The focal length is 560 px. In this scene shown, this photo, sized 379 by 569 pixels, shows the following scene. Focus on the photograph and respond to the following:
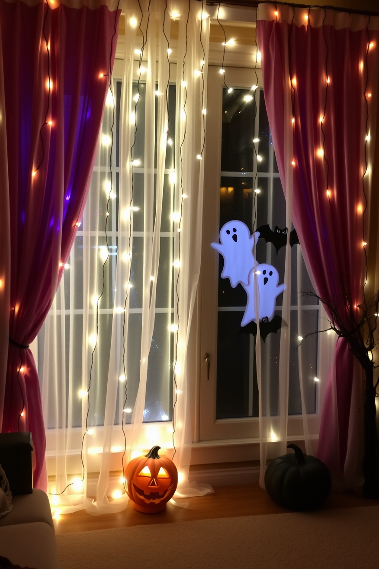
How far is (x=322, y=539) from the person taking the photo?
8.92ft

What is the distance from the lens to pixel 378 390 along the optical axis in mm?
3465

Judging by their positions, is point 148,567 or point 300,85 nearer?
point 148,567

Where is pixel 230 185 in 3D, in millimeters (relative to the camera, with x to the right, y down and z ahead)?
(244, -583, 3298)

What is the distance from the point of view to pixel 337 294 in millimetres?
3263

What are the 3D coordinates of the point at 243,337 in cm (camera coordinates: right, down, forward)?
(33, 32, 338)

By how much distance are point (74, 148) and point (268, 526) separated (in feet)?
7.12

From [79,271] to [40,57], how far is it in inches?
43.6

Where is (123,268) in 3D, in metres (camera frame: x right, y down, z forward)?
(-0.35, -0.09, 3.00)

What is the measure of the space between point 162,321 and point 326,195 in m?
1.19

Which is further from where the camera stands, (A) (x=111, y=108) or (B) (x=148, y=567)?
(A) (x=111, y=108)

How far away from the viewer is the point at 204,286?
3275mm

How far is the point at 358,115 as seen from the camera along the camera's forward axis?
3.25 m

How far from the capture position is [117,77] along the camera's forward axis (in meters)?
3.05

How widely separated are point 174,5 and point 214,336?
185 centimetres

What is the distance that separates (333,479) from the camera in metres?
3.27

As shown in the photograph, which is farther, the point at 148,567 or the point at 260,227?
the point at 260,227

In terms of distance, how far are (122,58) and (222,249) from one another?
3.94 feet

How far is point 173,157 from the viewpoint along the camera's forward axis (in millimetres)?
3110

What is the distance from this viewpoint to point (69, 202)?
289 cm

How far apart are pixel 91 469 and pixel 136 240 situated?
4.30ft
